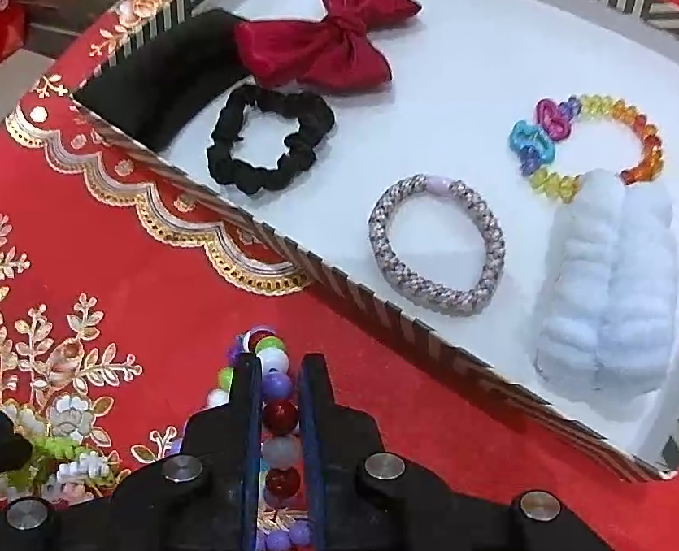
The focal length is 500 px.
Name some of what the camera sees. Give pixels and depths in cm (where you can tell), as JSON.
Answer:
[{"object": "red bow", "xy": [321, 40], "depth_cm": 23.8}, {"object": "multicoloured bead bracelet", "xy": [276, 418]}, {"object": "black pouch", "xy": [167, 80], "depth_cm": 23.7}]

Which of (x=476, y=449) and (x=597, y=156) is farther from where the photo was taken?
(x=597, y=156)

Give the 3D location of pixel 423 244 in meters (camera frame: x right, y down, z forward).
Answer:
(0.035, -0.013, 0.208)

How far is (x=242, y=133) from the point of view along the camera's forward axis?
0.25 meters

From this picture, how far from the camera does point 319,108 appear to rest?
233 mm

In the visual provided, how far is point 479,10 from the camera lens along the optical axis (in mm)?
263

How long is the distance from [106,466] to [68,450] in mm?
21

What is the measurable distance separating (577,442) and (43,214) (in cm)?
28.8

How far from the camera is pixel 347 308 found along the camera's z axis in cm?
20.4

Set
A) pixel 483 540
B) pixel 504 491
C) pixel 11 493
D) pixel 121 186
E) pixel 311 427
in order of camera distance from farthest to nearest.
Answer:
pixel 121 186 → pixel 11 493 → pixel 504 491 → pixel 311 427 → pixel 483 540

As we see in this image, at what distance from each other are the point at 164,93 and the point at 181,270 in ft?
0.31

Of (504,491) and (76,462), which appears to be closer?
(504,491)

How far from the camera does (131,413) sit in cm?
19.8

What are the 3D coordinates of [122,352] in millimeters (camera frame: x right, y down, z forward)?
(-97, 36, 210)

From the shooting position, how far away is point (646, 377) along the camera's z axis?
138 mm

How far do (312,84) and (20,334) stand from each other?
0.659 ft

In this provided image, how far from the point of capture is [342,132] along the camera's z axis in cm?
23.9

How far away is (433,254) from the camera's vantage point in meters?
0.20
